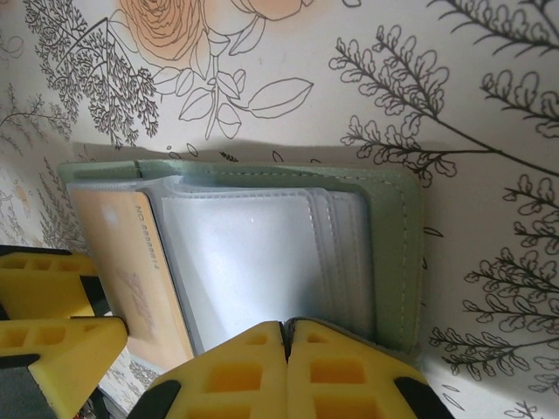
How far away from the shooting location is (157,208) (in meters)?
0.115

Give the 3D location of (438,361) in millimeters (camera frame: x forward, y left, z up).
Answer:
(87, -40, -39)

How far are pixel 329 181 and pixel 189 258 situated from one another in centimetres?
5.9

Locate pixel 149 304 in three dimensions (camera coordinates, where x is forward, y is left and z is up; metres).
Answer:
(0.140, 0.055, -0.039)

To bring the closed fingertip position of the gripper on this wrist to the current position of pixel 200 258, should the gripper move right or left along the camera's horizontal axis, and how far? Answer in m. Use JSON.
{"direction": "left", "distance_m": 0.028}

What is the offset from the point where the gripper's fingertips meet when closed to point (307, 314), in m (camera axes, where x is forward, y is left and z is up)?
(0.002, -0.006, 0.006)

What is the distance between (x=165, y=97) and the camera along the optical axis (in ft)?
0.359

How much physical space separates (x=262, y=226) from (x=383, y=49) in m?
0.050

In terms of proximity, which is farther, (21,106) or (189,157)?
(21,106)

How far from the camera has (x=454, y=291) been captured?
7.7cm

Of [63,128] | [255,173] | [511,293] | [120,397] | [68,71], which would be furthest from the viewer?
[120,397]

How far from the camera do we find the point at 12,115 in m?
0.191

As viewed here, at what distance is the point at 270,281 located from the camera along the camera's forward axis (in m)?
0.097

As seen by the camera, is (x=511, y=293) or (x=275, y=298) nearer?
(x=511, y=293)

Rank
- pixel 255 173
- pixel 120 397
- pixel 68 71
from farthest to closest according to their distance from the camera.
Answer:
pixel 120 397 > pixel 68 71 > pixel 255 173

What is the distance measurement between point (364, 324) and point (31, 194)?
0.236 meters

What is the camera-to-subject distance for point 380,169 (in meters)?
0.075

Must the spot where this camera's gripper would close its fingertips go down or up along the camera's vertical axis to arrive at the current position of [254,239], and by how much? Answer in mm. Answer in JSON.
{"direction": "up", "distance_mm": 27}

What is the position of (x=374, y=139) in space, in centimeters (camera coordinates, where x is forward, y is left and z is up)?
(7.5, -2.0, 1.5)

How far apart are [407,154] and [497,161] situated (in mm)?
16

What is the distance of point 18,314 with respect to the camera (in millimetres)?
170

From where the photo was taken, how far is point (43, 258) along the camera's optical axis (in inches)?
7.00

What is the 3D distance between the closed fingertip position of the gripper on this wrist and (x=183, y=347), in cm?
6.3

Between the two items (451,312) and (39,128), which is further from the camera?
(39,128)

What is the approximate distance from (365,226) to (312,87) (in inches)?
1.36

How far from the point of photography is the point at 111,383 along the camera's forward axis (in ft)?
0.955
